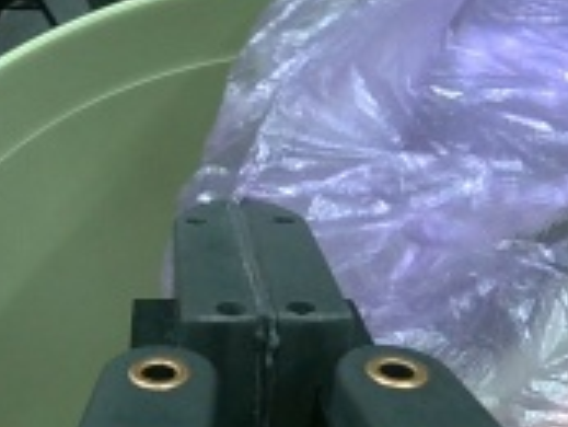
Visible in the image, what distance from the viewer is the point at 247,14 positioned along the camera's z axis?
0.904 ft

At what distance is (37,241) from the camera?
0.272m

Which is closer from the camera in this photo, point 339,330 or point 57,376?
point 339,330

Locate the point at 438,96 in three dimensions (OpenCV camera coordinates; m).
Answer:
(0.039, -0.030, 0.197)

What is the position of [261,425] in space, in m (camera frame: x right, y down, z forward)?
(-0.003, 0.026, 0.087)

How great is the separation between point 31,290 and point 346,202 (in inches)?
5.96

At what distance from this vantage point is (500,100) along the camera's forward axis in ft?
0.657

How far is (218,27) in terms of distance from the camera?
0.280m

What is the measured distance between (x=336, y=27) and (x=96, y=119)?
126 millimetres

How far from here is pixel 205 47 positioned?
0.931 feet

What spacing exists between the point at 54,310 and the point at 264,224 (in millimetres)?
183

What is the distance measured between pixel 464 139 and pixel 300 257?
0.104 metres

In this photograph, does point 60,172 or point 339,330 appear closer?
point 339,330

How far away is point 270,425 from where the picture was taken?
8.7cm

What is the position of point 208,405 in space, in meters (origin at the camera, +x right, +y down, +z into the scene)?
(-0.008, 0.019, 0.069)

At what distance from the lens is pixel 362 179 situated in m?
0.177

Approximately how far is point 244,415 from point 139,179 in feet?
0.730

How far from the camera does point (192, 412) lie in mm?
67

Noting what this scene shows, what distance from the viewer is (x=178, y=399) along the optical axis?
0.227 feet
